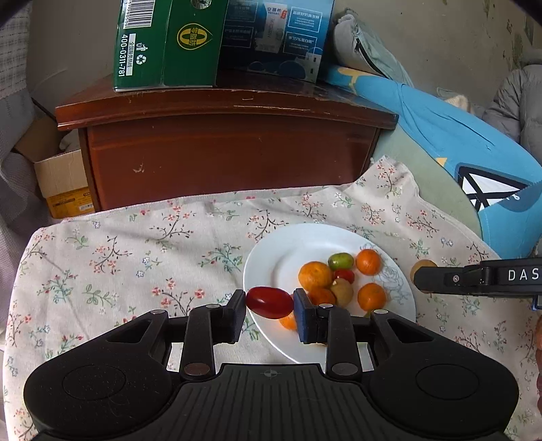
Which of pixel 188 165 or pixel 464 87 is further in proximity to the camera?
pixel 464 87

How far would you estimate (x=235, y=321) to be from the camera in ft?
0.364

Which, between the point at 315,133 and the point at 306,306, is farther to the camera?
the point at 315,133

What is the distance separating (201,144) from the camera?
0.287 metres

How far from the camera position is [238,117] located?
27.9 cm

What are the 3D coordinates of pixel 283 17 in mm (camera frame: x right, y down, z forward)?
(22, -435, 369)

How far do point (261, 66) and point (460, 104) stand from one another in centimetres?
44.3

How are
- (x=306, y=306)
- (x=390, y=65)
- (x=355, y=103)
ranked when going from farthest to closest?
(x=390, y=65), (x=355, y=103), (x=306, y=306)

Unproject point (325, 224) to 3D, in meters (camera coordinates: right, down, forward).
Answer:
(0.076, -0.014, 0.355)

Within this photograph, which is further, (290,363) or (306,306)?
(290,363)

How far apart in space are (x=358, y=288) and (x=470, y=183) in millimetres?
220

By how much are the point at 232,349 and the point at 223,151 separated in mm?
233

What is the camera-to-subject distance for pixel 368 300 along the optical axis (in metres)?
0.245

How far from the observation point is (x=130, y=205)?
29.8 cm

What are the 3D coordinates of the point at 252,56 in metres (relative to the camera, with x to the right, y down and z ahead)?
(-0.041, -0.368, 0.431)

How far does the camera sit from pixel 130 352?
0.061 m

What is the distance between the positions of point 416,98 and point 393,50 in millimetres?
571

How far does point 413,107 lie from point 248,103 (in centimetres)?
27.2

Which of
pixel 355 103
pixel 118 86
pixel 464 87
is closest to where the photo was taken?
pixel 118 86

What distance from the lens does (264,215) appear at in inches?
13.11

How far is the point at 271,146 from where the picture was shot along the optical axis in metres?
0.330

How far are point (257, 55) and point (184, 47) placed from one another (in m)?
0.305

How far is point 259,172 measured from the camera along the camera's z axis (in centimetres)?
35.4
